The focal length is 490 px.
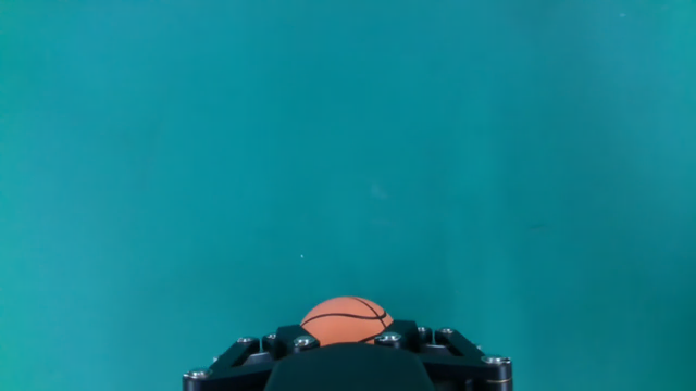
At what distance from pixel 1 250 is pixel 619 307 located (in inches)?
15.61

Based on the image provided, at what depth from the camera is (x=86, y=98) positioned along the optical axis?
1.071 ft

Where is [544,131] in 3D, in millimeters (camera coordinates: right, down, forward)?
(123, -45, 315)

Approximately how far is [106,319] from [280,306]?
112mm

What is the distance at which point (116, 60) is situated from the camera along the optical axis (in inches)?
12.91

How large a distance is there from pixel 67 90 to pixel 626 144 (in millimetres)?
365

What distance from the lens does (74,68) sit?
1.078 feet

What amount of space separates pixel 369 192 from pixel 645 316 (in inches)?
7.39

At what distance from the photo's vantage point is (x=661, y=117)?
0.313 meters

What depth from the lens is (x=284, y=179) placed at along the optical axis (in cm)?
31.8

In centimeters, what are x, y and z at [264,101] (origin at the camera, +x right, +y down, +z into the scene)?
(-5.7, -6.6, 32.3)

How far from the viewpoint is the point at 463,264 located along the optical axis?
31.1 centimetres

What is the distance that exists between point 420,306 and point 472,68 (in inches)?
6.17

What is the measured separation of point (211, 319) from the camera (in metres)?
0.313

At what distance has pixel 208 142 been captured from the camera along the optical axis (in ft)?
1.056

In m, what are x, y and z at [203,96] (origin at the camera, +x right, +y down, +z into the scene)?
(-0.098, -0.070, 0.324)

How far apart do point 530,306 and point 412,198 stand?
99 millimetres

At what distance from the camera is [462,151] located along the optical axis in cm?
31.6
